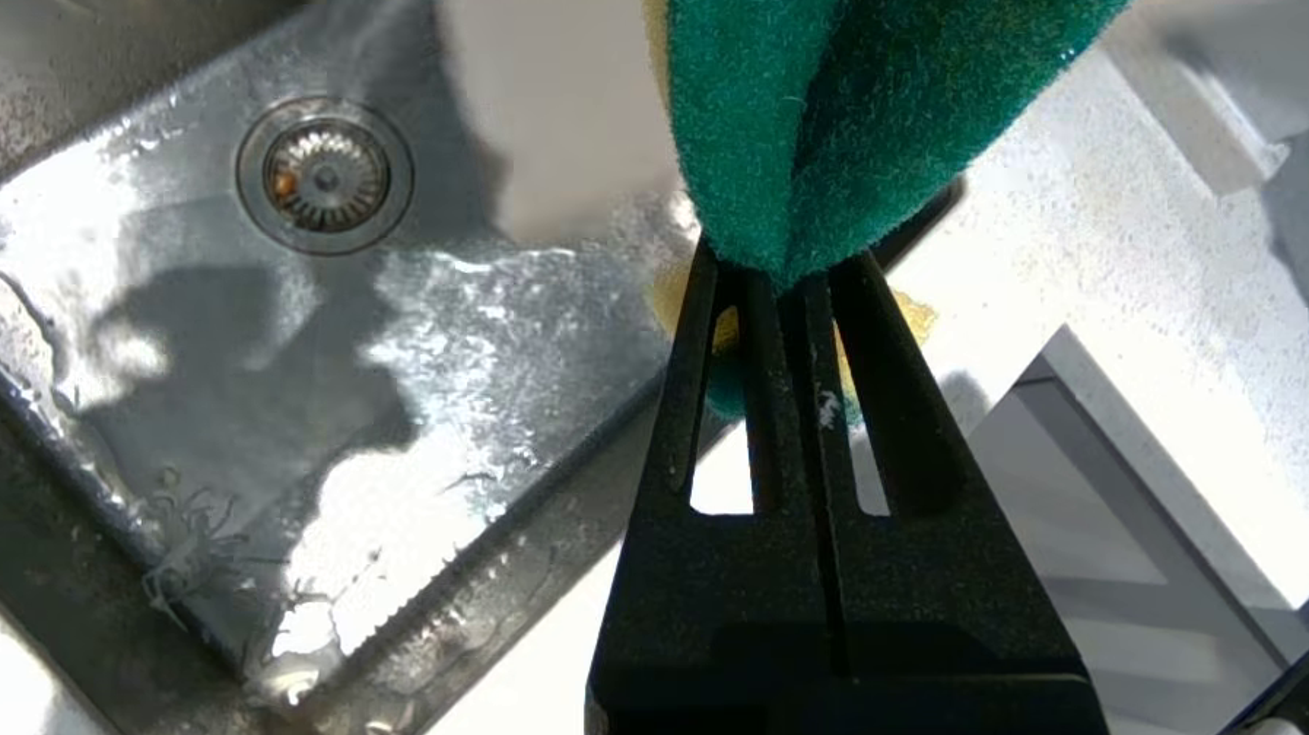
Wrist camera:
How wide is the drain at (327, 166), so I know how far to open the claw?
About 11.2 cm.
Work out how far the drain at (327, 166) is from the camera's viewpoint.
It's 65.4 cm away.
